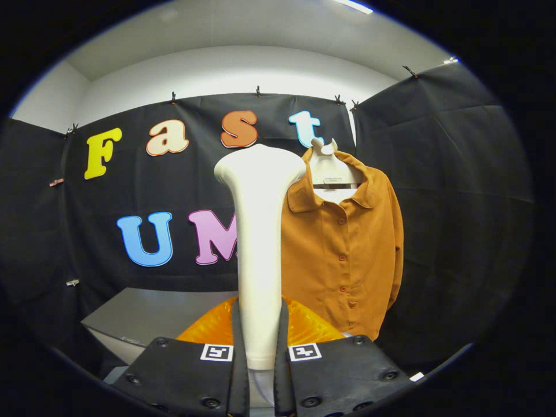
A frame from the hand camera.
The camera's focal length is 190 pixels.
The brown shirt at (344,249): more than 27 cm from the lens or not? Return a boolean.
True

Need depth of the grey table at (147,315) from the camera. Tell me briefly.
I'd estimate 35.8 cm.

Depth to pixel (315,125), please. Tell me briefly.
105.5 cm from the camera.

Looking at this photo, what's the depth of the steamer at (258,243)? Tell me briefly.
It's about 11.8 cm away.

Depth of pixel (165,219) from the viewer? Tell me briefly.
Estimated at 80.5 cm.

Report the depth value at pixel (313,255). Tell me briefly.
Roughly 40.1 cm.

